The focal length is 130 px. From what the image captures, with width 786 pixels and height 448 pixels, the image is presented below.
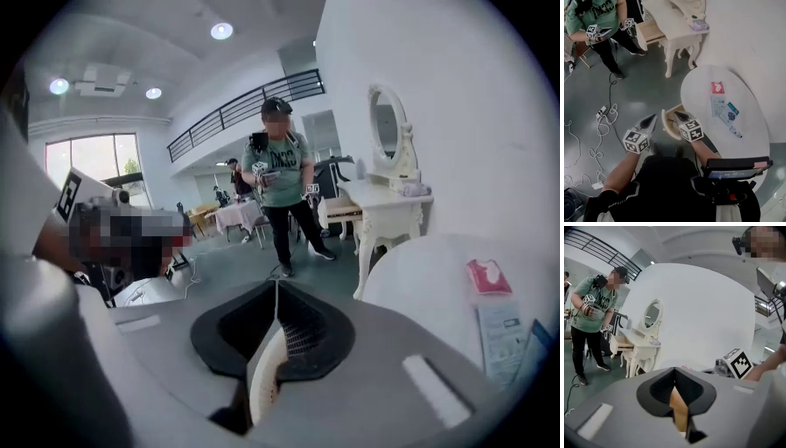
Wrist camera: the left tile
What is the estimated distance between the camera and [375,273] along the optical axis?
23.4cm

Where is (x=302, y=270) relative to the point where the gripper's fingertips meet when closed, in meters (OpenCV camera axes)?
(0.249, 0.501, 1.274)

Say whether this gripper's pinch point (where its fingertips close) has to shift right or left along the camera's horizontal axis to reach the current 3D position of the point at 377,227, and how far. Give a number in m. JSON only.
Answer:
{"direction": "right", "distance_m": 0.562}

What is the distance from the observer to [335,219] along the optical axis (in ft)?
2.782

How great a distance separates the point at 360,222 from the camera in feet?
2.546

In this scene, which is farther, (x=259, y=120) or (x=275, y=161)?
(x=259, y=120)

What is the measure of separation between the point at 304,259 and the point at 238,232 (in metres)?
1.934

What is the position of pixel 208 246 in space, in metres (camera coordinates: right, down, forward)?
(-1.545, 0.568, 2.634)

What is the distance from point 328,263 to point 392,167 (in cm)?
111.5

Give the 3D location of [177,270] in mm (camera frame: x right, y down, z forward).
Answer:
(-1814, 880, 1907)

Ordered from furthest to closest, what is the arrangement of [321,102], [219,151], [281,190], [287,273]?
[219,151] > [321,102] > [287,273] > [281,190]

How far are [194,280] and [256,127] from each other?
3.712 meters

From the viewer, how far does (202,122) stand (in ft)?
11.410

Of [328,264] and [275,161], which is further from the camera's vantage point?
[328,264]

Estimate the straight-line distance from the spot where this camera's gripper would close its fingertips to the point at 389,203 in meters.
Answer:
0.777

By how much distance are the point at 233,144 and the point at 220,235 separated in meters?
2.817

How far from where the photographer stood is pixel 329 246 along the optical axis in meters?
1.677

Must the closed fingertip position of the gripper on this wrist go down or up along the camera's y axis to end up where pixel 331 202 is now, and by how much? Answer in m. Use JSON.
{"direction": "up", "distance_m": 0.198}

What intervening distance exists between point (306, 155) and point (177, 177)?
20.386 ft

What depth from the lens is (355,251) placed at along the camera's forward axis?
136.8 centimetres

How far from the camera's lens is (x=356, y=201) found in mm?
722

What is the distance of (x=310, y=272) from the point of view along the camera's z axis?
132.3cm

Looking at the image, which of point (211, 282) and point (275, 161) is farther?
point (211, 282)

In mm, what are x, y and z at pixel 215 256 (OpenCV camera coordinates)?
(-1128, 644, 2141)

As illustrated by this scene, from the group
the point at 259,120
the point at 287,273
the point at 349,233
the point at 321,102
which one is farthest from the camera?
the point at 259,120

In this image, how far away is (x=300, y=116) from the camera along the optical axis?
8.840ft

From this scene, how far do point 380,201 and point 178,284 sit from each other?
244.6 centimetres
